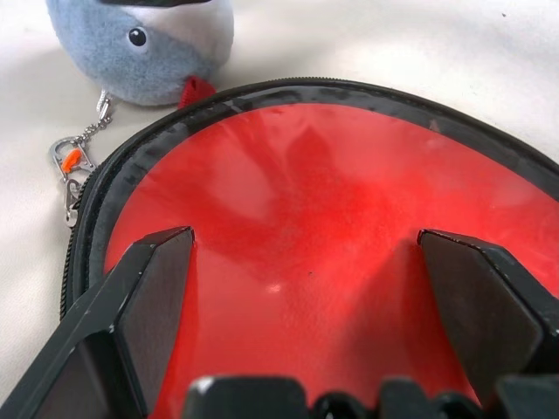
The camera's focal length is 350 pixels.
closest between the spot at x=128, y=308 and the spot at x=205, y=66 ... spot at x=128, y=308
the spot at x=162, y=374 distance from lens (centimetres) ... 7.5
estimated depth of the spot at x=321, y=319 (centimetres) ... 9.7
the spot at x=205, y=66 / the spot at x=321, y=319 distance (centimetres) ... 12.3
range delta the spot at x=543, y=76 minus the spot at x=181, y=82 (centimetres) ... 4.1
the spot at x=470, y=348 depth (from camera) (centimetres) ... 7.7
